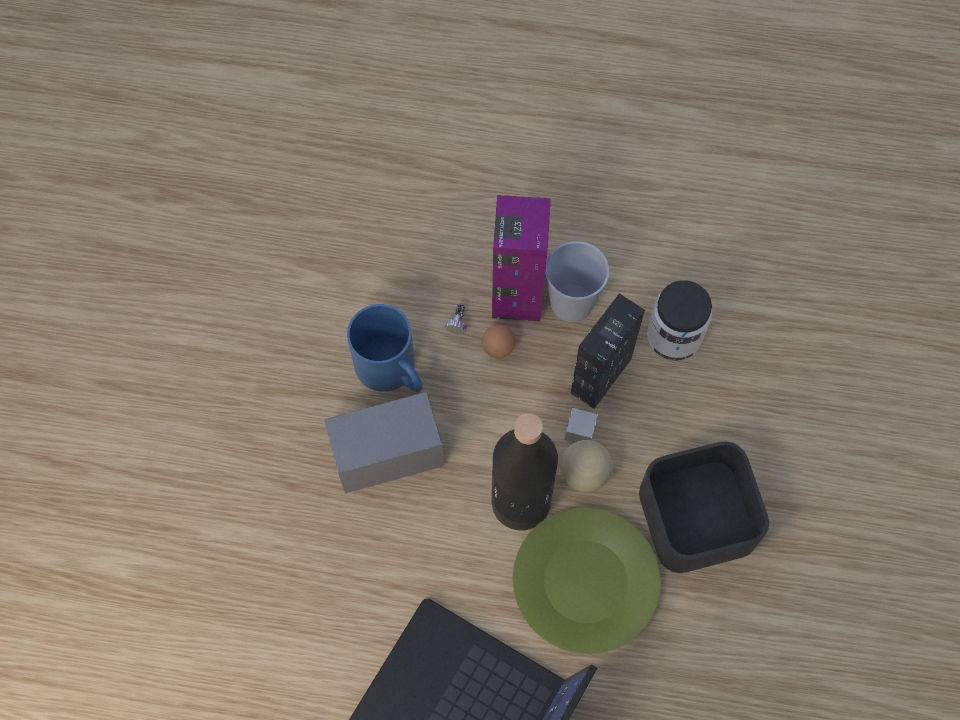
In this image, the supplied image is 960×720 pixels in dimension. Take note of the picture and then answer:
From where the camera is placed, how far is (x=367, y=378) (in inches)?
70.29

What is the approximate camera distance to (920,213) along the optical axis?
1.92m

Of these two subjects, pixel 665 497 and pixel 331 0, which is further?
pixel 331 0

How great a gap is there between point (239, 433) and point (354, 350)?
203 mm

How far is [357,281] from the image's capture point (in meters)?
1.88

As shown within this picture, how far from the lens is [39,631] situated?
1.70 m

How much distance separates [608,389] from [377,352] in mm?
312

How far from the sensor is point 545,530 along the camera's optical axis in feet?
5.69

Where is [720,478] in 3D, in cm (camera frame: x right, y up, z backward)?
(31.1, -15.3, -177.1)

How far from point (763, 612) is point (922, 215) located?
61.6cm

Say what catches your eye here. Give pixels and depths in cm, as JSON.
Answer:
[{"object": "jar", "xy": [679, 320], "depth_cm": 173.9}, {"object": "ball", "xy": [498, 341], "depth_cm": 179.8}]

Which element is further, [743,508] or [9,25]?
[9,25]

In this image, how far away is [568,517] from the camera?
1.74 meters

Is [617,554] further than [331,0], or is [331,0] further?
[331,0]

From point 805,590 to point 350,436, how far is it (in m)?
0.60

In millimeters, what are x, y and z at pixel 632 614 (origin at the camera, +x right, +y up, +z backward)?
(189, -315, -1698)

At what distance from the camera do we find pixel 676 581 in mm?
1725

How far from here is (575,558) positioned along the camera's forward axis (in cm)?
173.1
